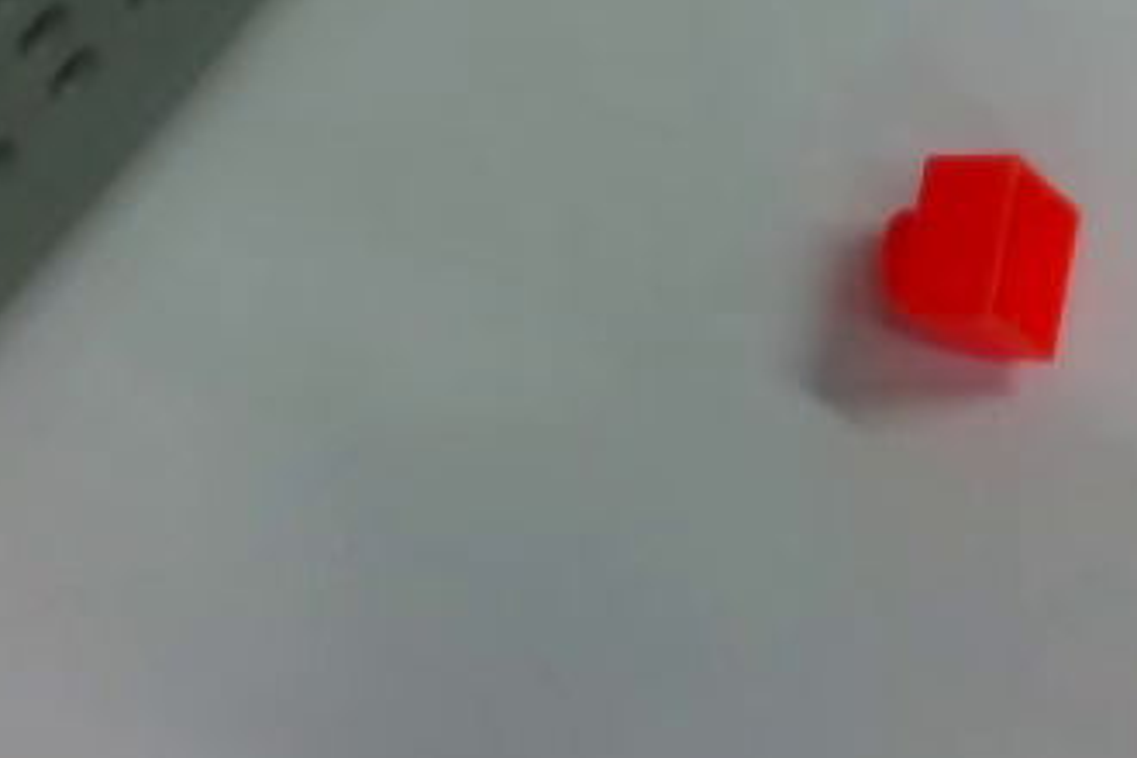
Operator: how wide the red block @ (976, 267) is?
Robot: I'd estimate 17 mm.
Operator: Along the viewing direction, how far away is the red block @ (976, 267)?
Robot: Roughly 192 mm from the viewpoint.
